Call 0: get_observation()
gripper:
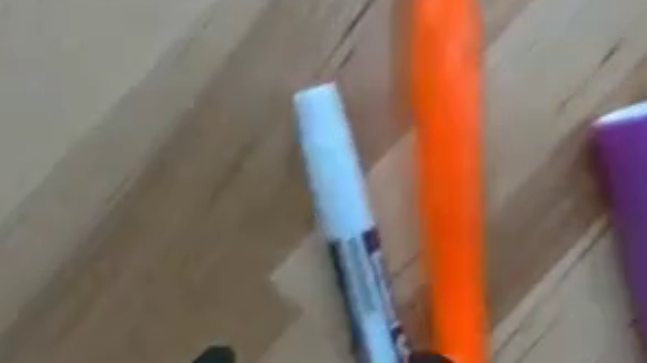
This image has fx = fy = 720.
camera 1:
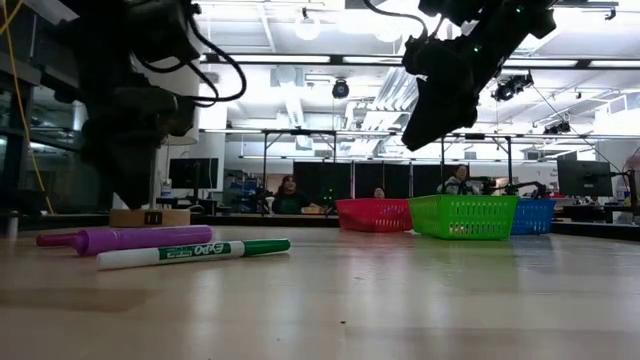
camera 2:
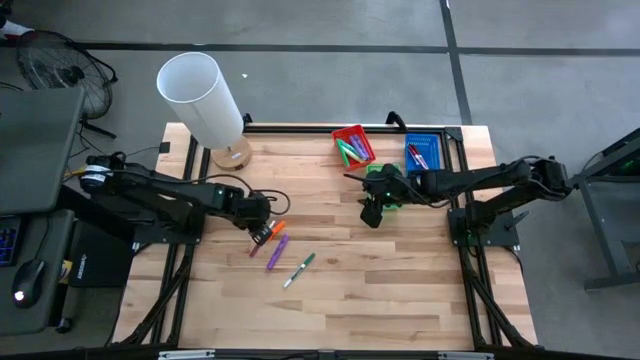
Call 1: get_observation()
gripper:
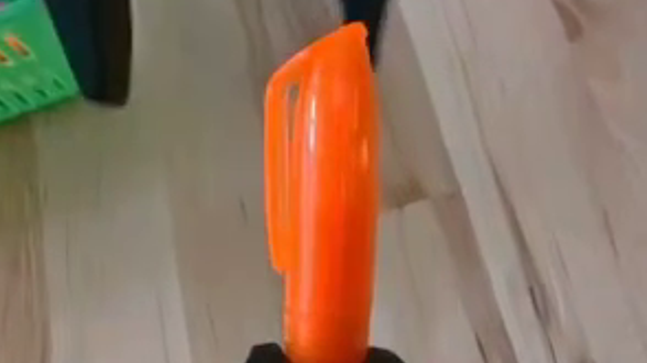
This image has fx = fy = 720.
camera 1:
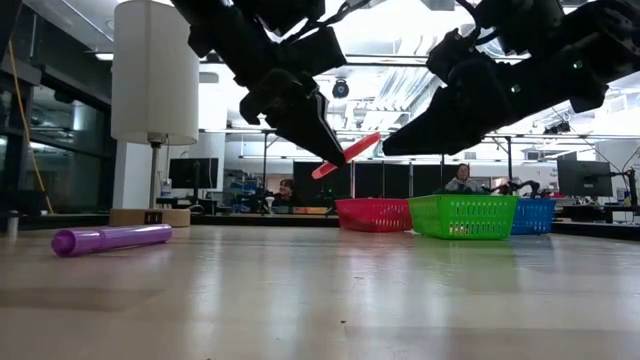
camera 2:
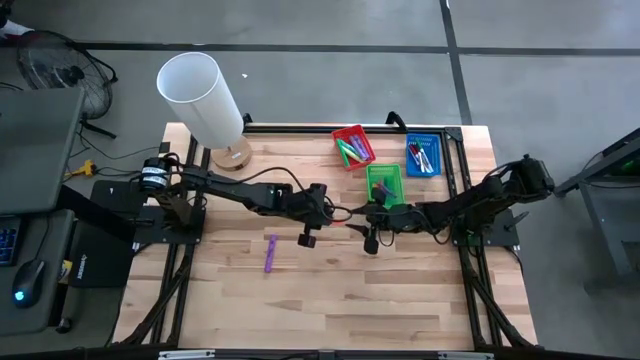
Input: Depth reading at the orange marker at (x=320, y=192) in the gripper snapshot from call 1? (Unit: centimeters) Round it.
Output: 9 centimeters.
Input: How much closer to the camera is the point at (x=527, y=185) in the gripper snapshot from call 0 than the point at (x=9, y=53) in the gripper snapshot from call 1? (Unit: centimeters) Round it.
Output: 6 centimeters.
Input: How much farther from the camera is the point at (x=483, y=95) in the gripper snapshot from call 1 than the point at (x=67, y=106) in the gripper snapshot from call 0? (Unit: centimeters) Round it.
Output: 9 centimeters.
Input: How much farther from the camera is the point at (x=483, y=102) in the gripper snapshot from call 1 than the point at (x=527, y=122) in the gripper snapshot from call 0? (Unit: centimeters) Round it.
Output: 7 centimeters.
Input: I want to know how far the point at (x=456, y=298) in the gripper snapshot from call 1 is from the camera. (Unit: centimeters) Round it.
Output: 20 centimeters.
